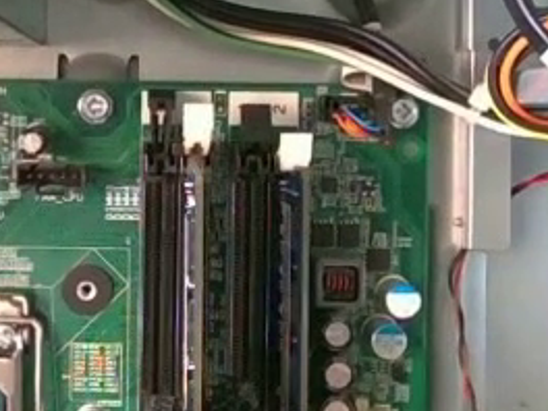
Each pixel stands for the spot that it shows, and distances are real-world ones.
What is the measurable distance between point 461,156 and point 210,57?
0.067 m

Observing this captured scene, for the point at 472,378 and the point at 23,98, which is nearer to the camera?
the point at 23,98

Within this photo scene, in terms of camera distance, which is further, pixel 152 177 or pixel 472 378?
pixel 472 378

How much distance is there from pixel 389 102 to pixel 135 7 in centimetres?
6.5

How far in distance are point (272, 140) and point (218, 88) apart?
0.018 metres

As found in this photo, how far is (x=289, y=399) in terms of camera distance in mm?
187

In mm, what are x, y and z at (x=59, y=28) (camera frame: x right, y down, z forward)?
(-52, -43, 194)

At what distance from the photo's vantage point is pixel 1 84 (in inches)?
7.30

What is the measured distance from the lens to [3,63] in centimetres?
19.0

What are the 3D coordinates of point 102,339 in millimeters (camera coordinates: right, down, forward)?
(-40, 31, 194)

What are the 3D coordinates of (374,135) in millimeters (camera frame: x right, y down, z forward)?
(23, -17, 199)

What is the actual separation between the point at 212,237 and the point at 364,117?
47mm

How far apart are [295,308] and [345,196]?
34 millimetres

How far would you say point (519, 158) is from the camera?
0.716ft

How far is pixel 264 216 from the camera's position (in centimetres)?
18.4

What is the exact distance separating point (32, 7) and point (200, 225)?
0.197ft

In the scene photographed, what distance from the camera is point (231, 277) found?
185mm

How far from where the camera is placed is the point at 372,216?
7.95 inches

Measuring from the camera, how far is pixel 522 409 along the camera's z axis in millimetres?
227

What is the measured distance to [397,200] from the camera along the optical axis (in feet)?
0.666
